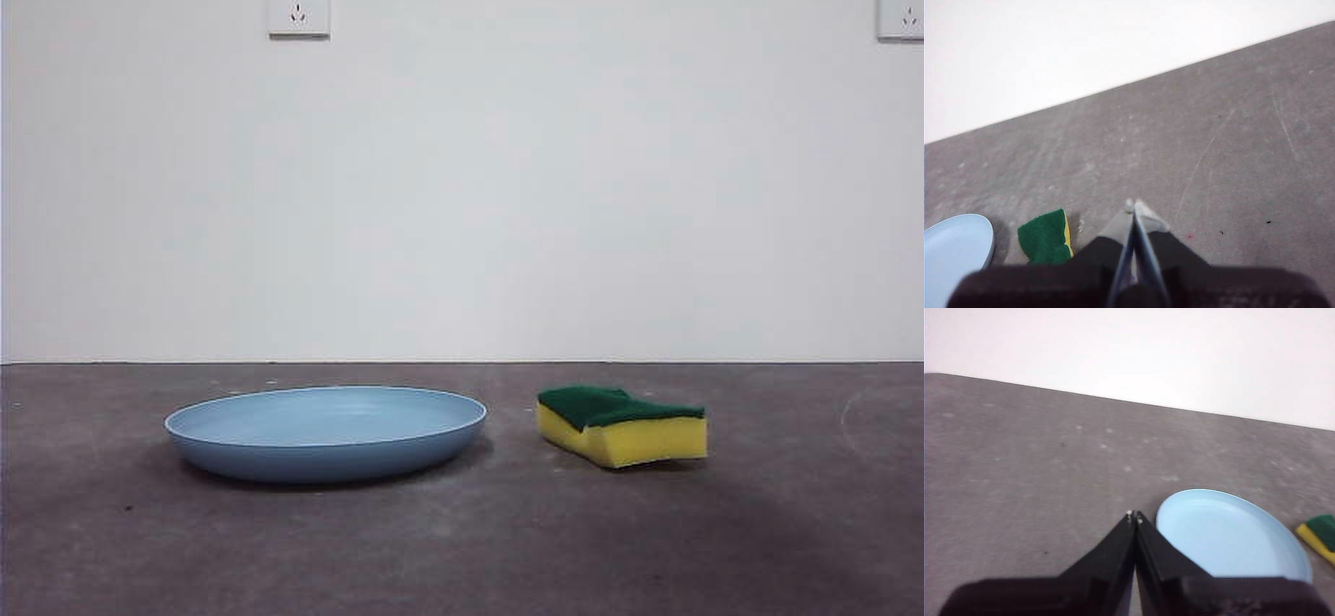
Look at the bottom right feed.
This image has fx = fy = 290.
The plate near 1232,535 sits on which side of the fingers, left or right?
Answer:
right
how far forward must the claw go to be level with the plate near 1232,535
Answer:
23.8 cm
